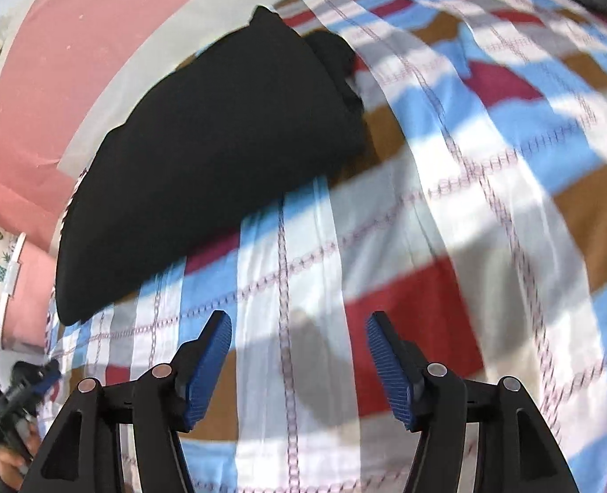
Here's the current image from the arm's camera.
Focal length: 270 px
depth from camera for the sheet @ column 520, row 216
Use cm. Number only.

12.3

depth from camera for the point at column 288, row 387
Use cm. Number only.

14.9

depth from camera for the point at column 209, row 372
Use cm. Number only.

8.2

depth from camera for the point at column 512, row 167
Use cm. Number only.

13.4

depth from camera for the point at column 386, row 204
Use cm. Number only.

16.8

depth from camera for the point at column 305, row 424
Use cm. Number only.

13.3

